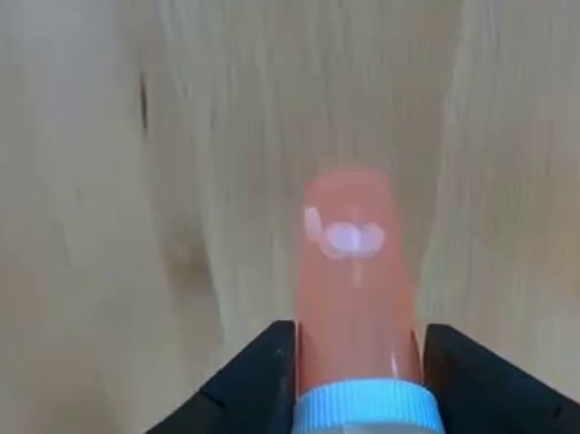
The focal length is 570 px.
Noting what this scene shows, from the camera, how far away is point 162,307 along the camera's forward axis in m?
0.32

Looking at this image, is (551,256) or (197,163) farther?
(551,256)

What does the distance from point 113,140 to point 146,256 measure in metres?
0.06

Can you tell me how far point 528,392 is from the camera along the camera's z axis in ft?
0.23

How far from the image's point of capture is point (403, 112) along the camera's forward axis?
14.0 cm

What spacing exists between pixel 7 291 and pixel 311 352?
10.06 inches

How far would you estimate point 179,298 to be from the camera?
315mm

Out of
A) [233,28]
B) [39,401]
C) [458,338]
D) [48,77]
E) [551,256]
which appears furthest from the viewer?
[39,401]

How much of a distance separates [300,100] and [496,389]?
3.31 inches

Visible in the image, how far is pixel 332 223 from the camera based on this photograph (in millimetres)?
119

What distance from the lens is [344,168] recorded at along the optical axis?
143 mm

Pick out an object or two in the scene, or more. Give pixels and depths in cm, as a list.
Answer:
- small pink bottle [356, 319]: 9.6 cm

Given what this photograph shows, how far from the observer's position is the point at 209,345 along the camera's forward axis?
0.33 metres

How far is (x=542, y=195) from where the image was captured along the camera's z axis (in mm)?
154

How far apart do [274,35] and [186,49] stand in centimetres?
2.0

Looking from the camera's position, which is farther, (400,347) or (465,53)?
(465,53)

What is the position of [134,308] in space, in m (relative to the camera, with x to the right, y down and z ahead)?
(-0.086, 0.051, 0.313)

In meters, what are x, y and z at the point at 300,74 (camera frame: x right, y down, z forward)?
(0.003, -0.033, 0.132)
